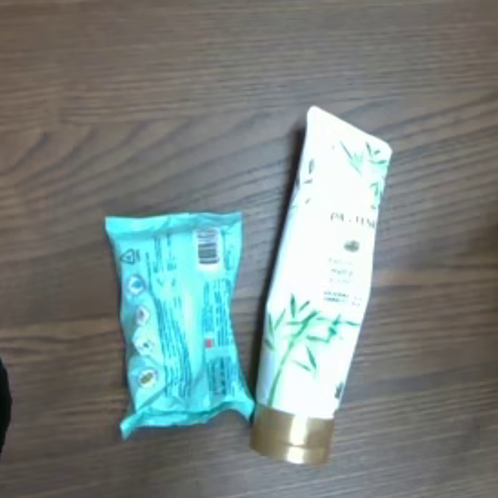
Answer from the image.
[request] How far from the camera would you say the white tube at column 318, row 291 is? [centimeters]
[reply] 36.5 cm
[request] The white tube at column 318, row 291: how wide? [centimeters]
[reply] 6.0 cm
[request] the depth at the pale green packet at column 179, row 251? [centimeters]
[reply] 36.5 cm
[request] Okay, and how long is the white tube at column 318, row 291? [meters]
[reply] 0.208 m
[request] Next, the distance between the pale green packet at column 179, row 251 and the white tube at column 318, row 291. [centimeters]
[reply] 9.0 cm
